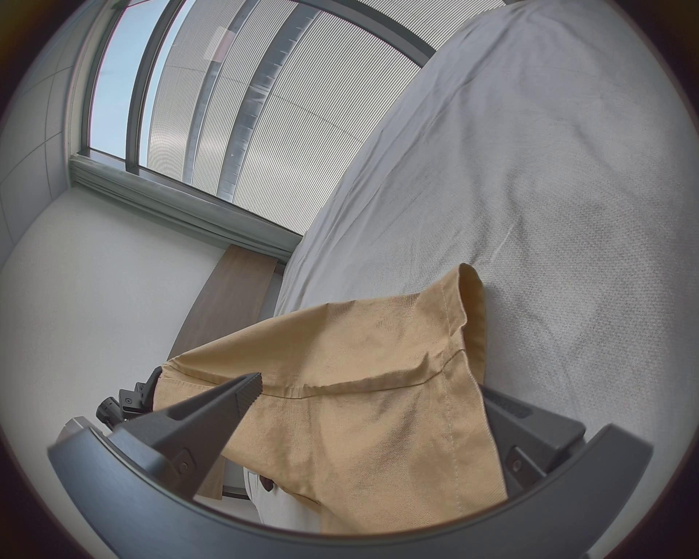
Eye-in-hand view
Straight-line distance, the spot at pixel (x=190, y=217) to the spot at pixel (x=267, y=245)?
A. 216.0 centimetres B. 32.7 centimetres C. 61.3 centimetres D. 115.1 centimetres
C.
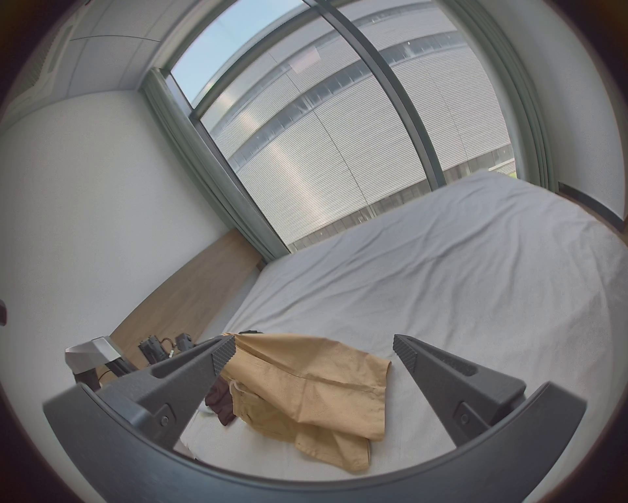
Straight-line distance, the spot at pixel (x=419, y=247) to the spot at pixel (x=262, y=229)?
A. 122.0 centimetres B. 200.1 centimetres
A.
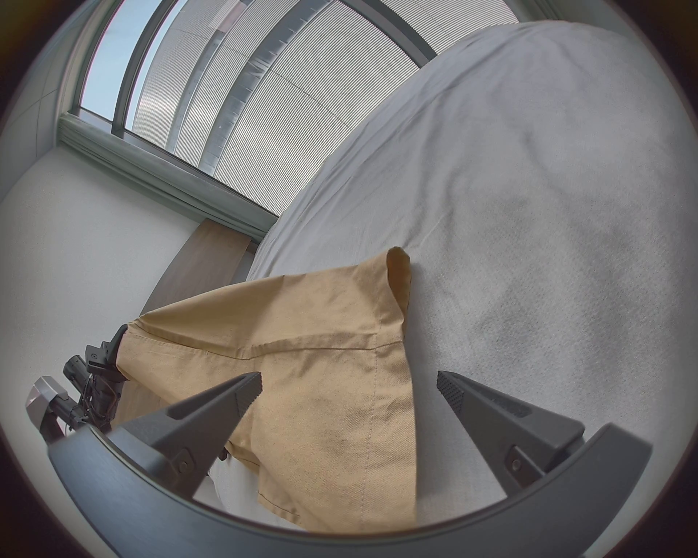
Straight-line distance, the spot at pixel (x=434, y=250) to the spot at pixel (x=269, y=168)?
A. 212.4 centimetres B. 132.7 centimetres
B.
